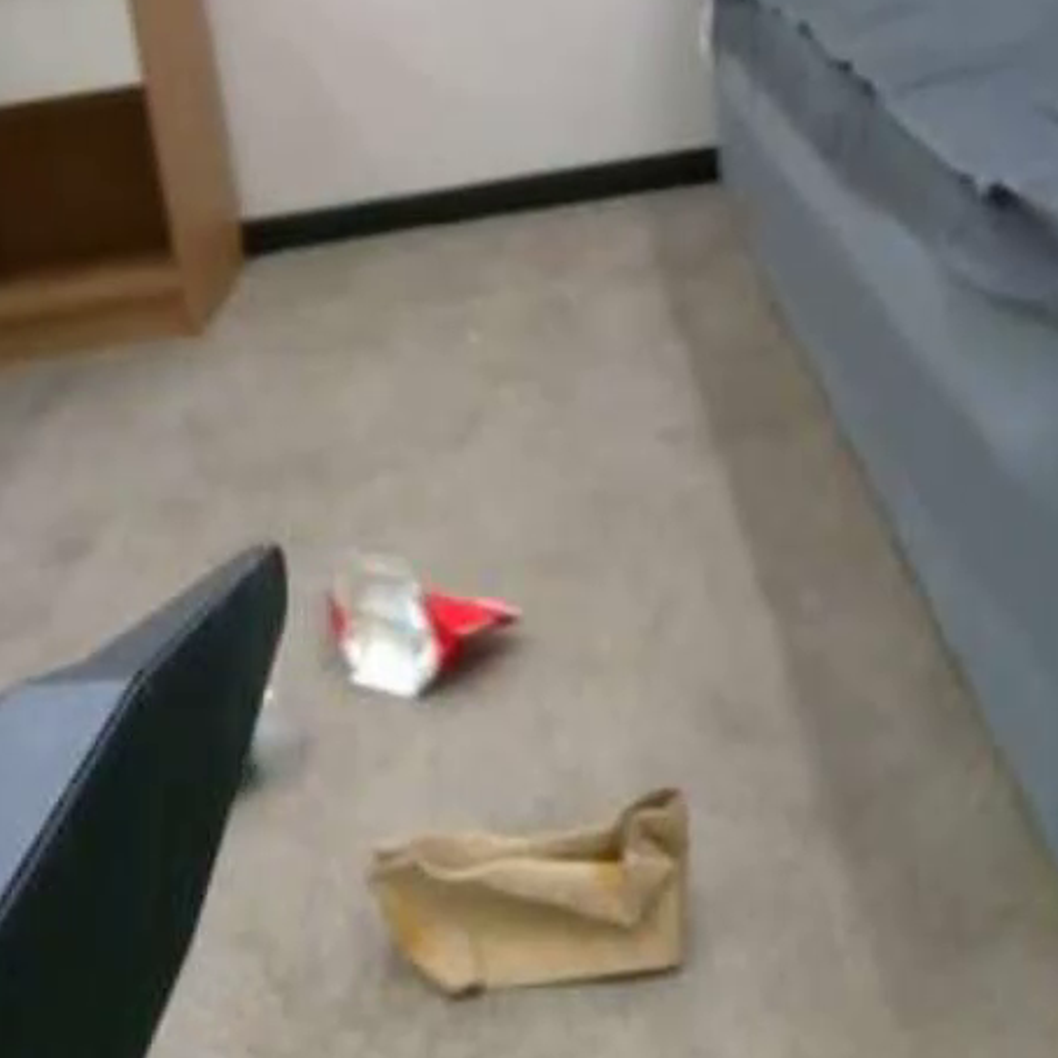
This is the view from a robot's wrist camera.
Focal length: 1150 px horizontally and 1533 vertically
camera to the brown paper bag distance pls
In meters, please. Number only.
0.643
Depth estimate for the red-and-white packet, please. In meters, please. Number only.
0.894
